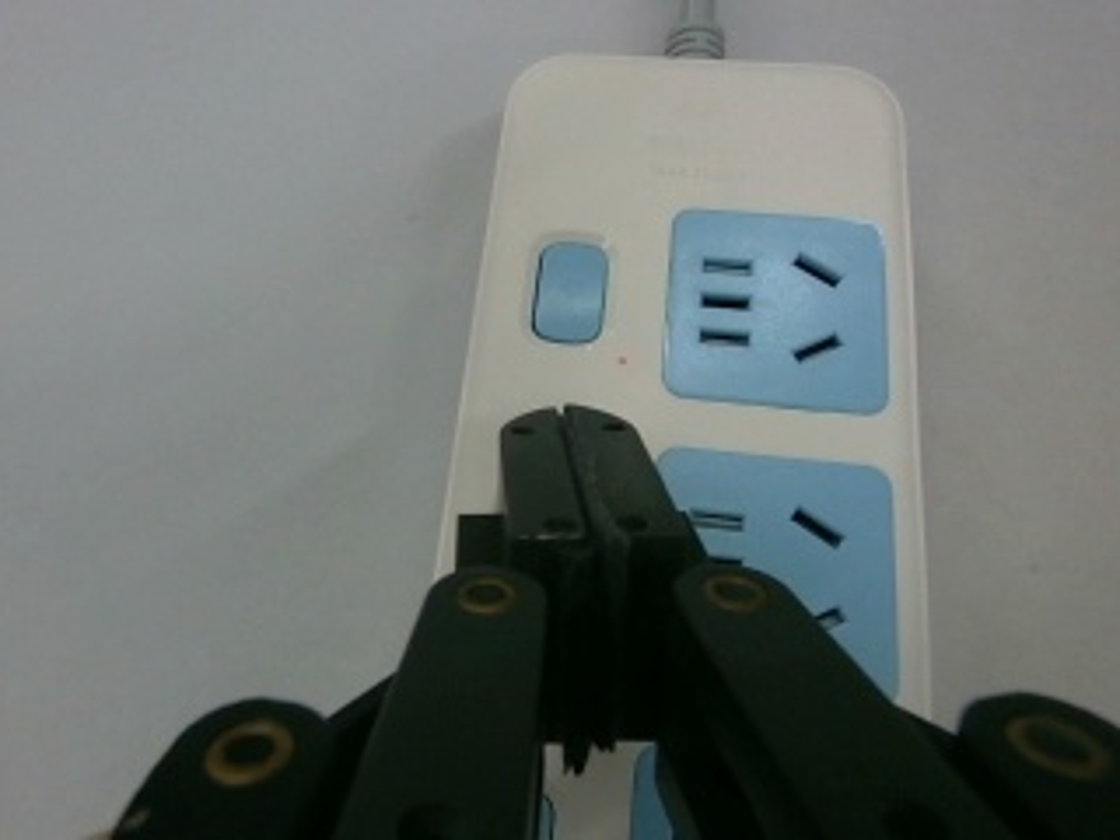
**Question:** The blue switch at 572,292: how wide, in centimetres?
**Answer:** 1 centimetre.

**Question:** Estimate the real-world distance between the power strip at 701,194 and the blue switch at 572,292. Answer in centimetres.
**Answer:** 3 centimetres.

